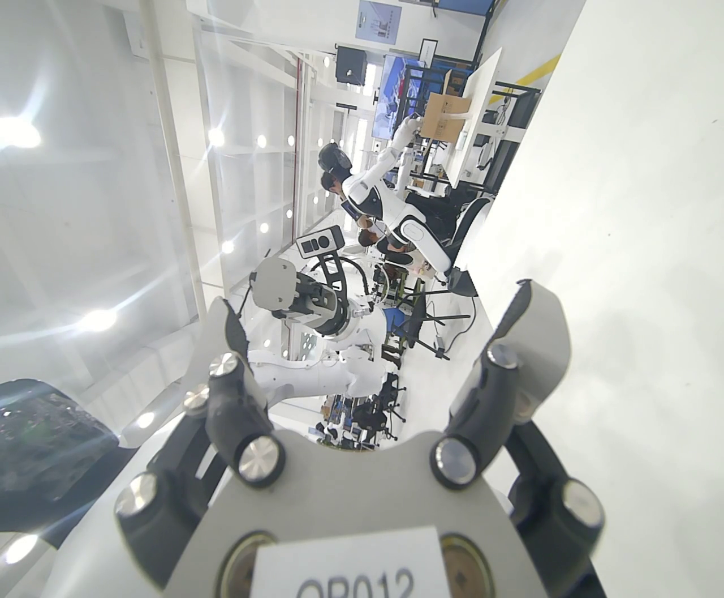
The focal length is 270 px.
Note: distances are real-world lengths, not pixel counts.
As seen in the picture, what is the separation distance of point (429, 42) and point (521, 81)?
252.6cm

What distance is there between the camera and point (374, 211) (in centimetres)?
179.5

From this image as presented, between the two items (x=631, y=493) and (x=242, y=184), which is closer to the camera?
(x=631, y=493)

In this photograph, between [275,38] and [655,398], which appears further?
[275,38]

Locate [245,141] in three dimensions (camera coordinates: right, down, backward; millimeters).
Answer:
(-1917, -2284, -3993)

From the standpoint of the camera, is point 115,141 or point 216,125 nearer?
point 115,141

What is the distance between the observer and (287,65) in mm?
4443

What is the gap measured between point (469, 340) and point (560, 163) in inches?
82.51

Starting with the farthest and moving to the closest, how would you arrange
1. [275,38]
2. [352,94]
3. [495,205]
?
1. [352,94]
2. [275,38]
3. [495,205]

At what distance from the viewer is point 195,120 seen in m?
3.057

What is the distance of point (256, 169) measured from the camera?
171.88 inches

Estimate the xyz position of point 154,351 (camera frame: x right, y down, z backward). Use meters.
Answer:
(-3.054, 0.950, -3.594)

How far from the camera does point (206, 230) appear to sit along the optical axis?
12.101 ft

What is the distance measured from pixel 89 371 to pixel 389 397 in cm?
392.4

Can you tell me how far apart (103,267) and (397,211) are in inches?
128.27

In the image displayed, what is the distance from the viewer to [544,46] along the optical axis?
1.982m

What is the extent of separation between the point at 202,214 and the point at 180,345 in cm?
213.7

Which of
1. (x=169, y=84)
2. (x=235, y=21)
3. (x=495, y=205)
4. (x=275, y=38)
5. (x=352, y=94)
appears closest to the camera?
(x=495, y=205)

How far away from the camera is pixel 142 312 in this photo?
10.855 feet

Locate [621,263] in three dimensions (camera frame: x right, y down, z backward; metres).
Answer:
(0.223, -0.019, -0.224)

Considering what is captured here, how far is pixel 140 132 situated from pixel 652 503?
164.75 inches

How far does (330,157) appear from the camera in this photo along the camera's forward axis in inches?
68.67

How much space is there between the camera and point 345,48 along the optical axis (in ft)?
13.522
